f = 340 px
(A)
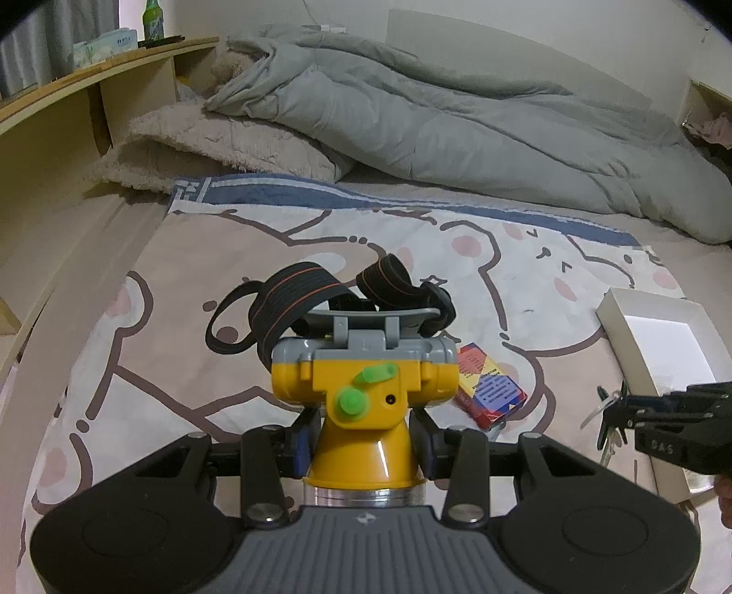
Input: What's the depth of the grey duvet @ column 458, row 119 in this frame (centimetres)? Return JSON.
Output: {"value_cm": 64.5}
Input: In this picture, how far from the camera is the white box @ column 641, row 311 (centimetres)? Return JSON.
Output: {"value_cm": 42.9}
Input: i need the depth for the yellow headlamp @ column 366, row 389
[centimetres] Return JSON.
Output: {"value_cm": 10.6}
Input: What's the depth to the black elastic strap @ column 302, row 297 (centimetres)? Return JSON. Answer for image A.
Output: {"value_cm": 11.9}
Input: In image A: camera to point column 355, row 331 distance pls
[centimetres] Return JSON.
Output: {"value_cm": 11.7}
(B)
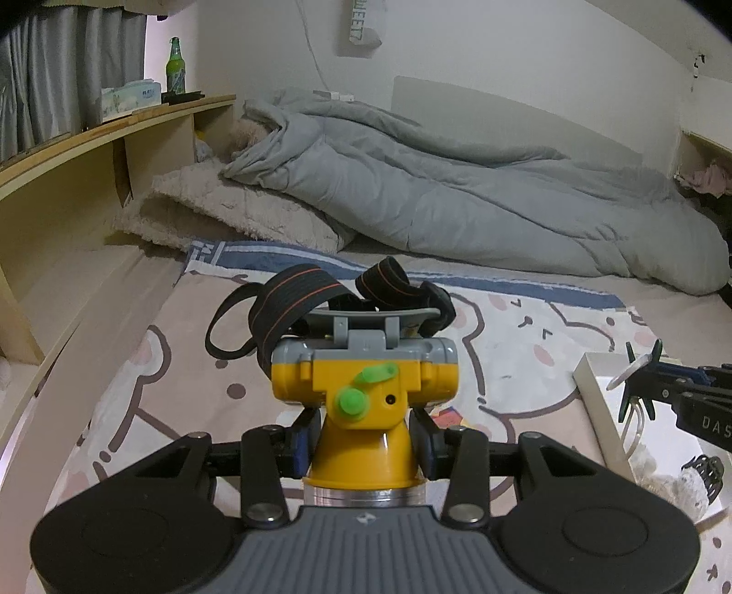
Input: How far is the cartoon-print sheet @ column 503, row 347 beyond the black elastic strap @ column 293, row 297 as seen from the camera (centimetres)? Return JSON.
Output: {"value_cm": 40.4}
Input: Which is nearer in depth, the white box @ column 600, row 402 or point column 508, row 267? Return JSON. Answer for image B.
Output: {"value": "white box @ column 600, row 402"}
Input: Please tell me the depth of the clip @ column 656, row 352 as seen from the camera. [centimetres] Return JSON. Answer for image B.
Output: {"value_cm": 16.9}
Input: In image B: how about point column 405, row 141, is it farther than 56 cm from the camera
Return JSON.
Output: {"value": true}
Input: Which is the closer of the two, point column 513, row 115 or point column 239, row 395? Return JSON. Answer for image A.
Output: {"value": "point column 239, row 395"}
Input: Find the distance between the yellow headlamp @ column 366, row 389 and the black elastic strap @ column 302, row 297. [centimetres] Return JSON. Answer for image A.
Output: {"value_cm": 4.0}
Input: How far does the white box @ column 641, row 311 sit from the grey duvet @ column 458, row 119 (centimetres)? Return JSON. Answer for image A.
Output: {"value_cm": 55.6}
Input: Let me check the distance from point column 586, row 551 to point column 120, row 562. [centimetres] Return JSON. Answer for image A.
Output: {"value_cm": 8.2}
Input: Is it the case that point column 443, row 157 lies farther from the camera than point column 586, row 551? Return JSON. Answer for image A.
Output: {"value": true}
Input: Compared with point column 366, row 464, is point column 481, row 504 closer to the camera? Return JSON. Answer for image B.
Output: {"value": true}
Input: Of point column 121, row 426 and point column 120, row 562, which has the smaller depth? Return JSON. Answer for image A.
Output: {"value": "point column 120, row 562"}
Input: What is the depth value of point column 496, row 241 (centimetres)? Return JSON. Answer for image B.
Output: {"value_cm": 73.6}
